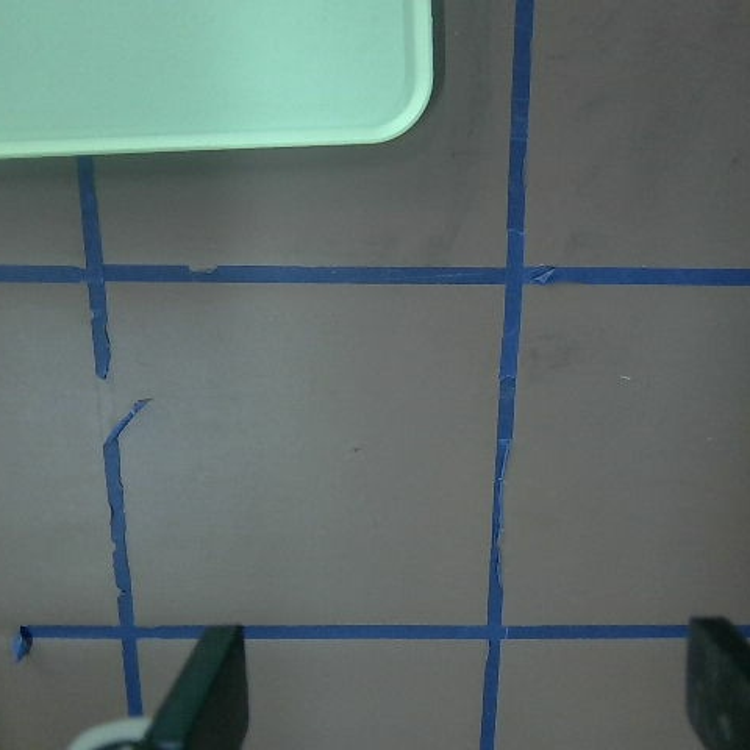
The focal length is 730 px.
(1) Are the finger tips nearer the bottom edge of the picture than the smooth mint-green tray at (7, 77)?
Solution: yes
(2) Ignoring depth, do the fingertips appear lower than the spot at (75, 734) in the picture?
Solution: no
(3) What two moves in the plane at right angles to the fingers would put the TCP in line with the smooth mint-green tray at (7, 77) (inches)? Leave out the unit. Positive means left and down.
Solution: [+9.1, -7.7]
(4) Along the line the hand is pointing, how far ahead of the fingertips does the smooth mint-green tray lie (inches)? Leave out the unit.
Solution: 9.7
